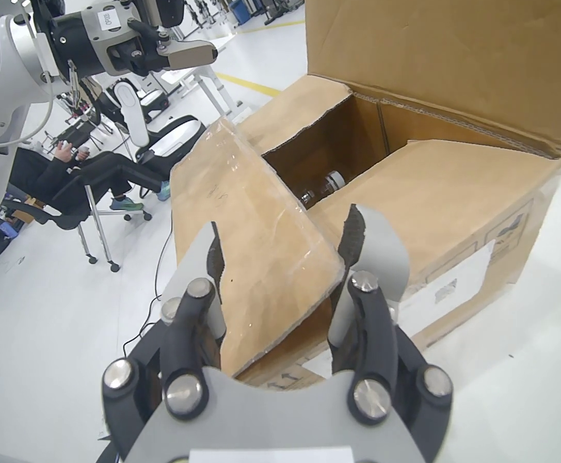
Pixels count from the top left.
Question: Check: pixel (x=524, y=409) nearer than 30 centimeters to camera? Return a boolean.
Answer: true

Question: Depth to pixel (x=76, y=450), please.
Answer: 110.8 centimeters

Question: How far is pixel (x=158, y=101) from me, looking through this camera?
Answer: 420.5 centimeters

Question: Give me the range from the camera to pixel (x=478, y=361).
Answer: 20.1 centimeters

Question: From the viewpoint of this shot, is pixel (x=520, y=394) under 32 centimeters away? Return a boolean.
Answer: true

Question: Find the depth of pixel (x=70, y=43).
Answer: 21.6 centimeters

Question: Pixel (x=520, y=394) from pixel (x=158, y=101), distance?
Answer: 523.6 centimeters

